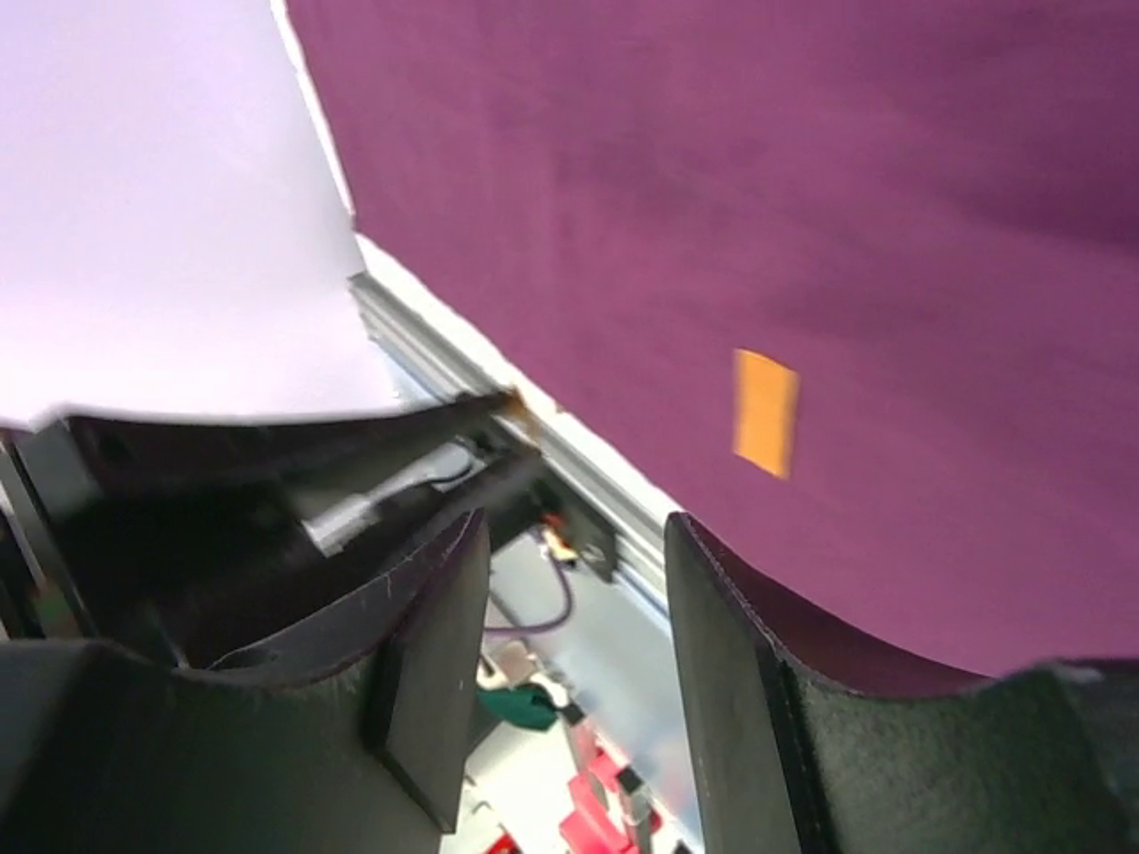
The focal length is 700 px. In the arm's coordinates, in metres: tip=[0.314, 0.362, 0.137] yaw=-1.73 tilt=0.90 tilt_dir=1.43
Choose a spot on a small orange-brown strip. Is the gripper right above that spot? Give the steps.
Small orange-brown strip: pixel (766, 383)
Going straight down, the gripper lands at: (911, 294)
Error right in the image ≈ -0.038 m
Error up in the image ≈ -0.069 m
Image right, in the arm's axes = (cos(yaw), sin(yaw)) = (cos(-1.73), sin(-1.73)) = (-0.159, -0.987)
Image up, in the arm's axes = (-sin(yaw), cos(yaw)) = (0.987, -0.159)
Move = error right × image right + error up × image up = -0.038 × (-0.159, -0.987) + (-0.069) × (0.987, -0.159) = (-0.062, 0.048) m
New position = tip + move = (0.314, 0.362) + (-0.062, 0.048) = (0.252, 0.410) m
Distance to move = √((-0.062)² + 0.048²) = 0.078 m
Lined up (within 0.02 m)? 0.078 ≥ 0.02, so no
